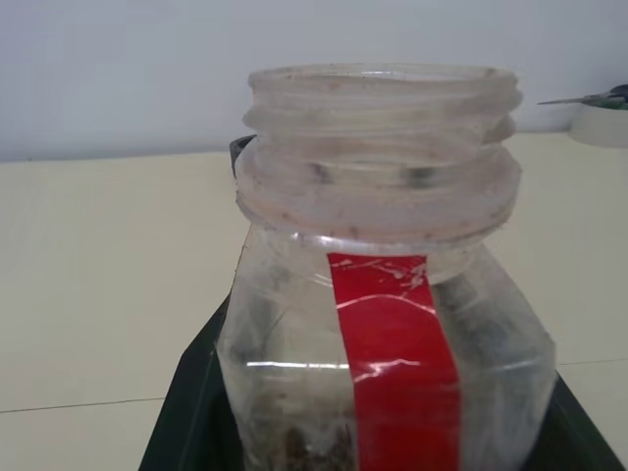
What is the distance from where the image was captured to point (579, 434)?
0.203ft

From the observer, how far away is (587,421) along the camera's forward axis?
0.213 feet

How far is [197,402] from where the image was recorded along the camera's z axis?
0.199ft

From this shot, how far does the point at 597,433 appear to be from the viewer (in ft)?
0.206

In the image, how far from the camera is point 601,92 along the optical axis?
50.7cm

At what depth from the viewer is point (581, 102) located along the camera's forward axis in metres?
0.484

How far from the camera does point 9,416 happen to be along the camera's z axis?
183 millimetres

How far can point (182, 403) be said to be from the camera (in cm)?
6.1

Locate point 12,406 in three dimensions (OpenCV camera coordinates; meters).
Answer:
(-0.149, 0.083, 0.188)

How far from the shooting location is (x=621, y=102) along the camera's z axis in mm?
466
